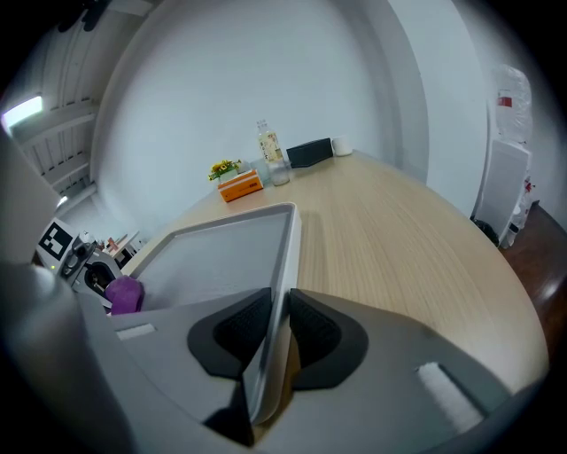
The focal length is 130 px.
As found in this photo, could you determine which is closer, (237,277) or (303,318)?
(303,318)

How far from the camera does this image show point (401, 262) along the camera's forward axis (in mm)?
109

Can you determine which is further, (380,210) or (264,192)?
(264,192)

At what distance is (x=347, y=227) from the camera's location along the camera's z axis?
18.2 centimetres

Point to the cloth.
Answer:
(123,293)

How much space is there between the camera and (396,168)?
29.6cm

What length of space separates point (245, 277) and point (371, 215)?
19.8 centimetres

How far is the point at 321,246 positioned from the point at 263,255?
0.245 feet

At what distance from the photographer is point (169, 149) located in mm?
828

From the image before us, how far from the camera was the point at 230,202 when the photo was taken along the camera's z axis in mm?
479

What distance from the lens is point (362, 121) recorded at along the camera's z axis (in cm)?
58.8

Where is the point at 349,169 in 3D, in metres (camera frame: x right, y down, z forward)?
(0.213, -0.178, 0.388)

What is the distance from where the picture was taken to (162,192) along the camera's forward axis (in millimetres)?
1089

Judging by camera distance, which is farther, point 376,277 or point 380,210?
point 380,210

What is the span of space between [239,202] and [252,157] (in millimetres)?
539

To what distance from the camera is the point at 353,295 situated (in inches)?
4.14

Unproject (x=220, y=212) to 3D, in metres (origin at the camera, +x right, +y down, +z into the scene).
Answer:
(-0.213, -0.043, 0.425)

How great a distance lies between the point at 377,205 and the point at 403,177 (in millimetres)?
154
